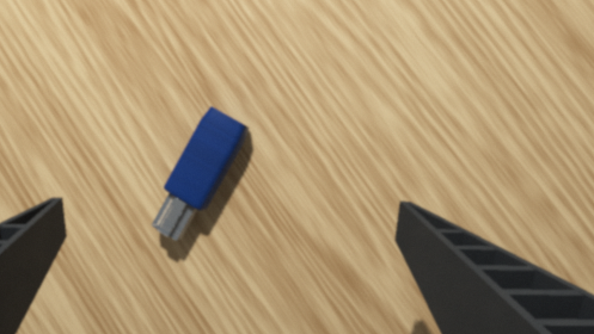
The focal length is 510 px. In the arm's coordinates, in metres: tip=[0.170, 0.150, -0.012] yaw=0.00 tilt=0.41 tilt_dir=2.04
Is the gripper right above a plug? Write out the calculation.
Plug: at (200, 171)
Going straight down, the gripper lands at: (255, 208)
Gap right in the picture ≈ -0.019 m
Gap up in the picture ≈ 0.014 m
Picture right, in the arm's axes = (cos(yaw), sin(yaw)) = (cos(0.00), sin(0.00)) = (1.000, 0.000)
Picture up, in the arm's axes = (-sin(yaw), cos(yaw)) = (0.000, 1.000)
Move = gap right · picture right + gap up · picture up = -0.019 · (1.000, 0.000) + 0.014 · (0.000, 1.000) = (-0.019, 0.014) m
Target = tip + move = (0.170, 0.150) + (-0.019, 0.014) = (0.151, 0.164) m
Length of the move = √((-0.019)² + 0.014²) = 0.024 m
Lined up (within 0.02 m)? 0.024 ≥ 0.02, so no
